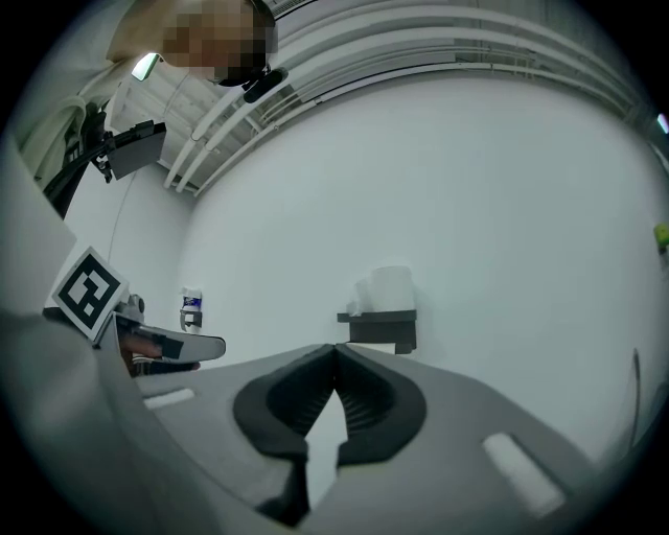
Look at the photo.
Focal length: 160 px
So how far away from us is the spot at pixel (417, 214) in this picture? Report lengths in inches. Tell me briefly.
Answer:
The spot at pixel (417, 214) lies at roughly 14.9 inches from the camera.
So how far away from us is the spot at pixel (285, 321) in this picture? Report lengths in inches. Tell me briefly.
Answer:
The spot at pixel (285, 321) lies at roughly 18.9 inches from the camera.
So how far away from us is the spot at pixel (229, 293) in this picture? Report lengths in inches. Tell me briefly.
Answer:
The spot at pixel (229, 293) lies at roughly 26.5 inches from the camera.
